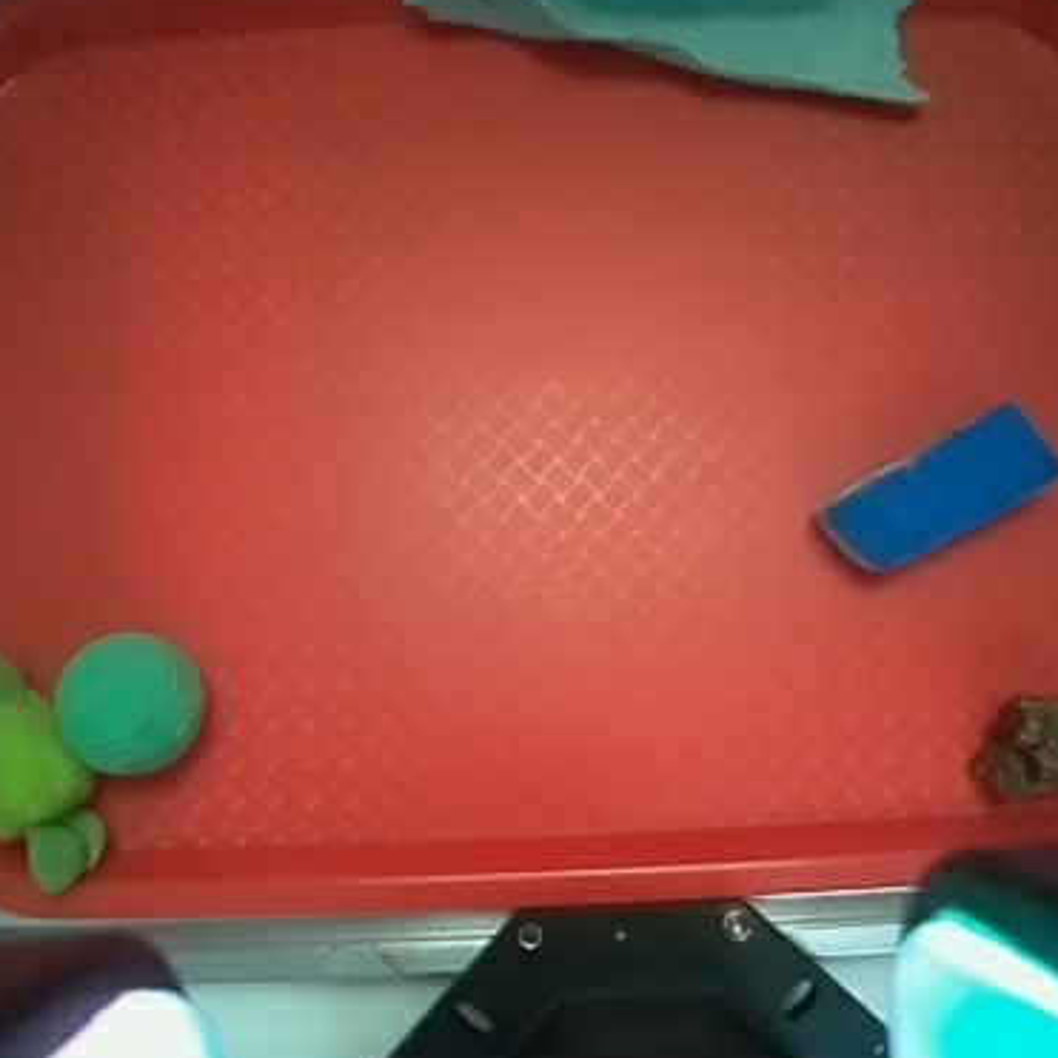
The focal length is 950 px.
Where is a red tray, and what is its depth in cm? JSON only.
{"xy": [554, 862], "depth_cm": 27.4}
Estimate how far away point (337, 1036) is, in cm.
28.8
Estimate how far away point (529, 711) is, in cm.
28.7
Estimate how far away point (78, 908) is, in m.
0.275
